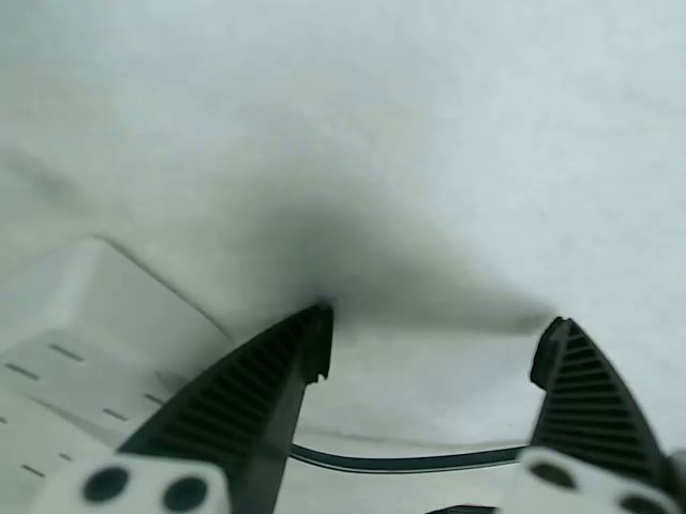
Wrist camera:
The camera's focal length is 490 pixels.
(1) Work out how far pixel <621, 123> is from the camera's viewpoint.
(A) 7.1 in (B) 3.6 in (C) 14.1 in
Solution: B
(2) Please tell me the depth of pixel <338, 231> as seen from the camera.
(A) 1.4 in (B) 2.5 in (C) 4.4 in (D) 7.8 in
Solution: C
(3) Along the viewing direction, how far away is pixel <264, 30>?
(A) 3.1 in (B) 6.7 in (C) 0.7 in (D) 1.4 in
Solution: A
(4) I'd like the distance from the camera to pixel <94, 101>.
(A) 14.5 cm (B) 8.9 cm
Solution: B
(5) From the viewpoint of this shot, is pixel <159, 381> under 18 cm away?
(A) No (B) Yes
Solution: B
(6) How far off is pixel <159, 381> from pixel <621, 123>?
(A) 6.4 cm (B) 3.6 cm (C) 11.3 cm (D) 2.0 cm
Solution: C
